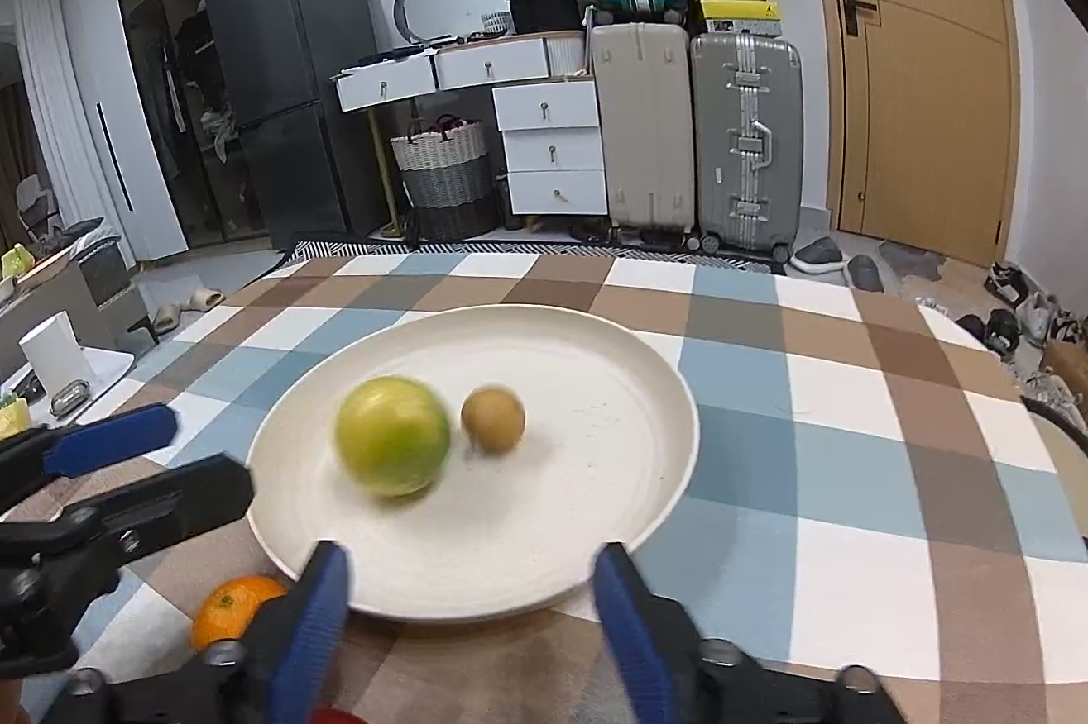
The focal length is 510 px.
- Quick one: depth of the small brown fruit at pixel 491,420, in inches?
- Roughly 8.5 inches from the viewpoint.
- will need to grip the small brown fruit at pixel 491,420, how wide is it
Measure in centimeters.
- 2.8 centimeters, roughly.
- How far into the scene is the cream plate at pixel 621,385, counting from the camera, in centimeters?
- I'd estimate 24.4 centimeters.
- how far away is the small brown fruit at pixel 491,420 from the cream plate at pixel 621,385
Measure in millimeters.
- That's roughly 74 millimeters.
